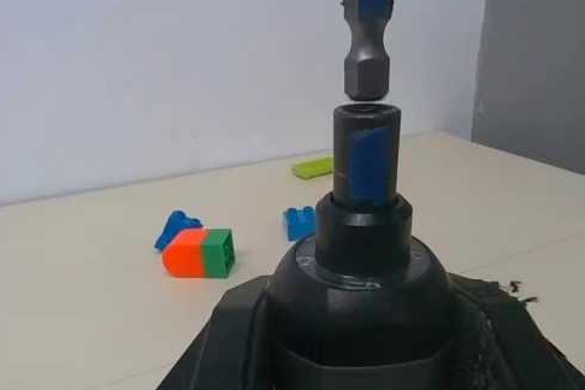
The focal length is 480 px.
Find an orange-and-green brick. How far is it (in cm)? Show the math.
Location: (196, 253)
Opposite edges: (163, 252), (234, 252)
Apparent size = 234 - 163 = 71 px
Actual size: about 5.5 cm
Distance = focal length * actual size / apparent size = 480 * 5.5 / 71 = 37.2 cm
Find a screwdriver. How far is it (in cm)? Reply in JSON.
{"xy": [360, 315], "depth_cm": 7.3}
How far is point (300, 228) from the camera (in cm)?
43.1
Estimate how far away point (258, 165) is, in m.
0.647
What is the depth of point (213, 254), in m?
0.368
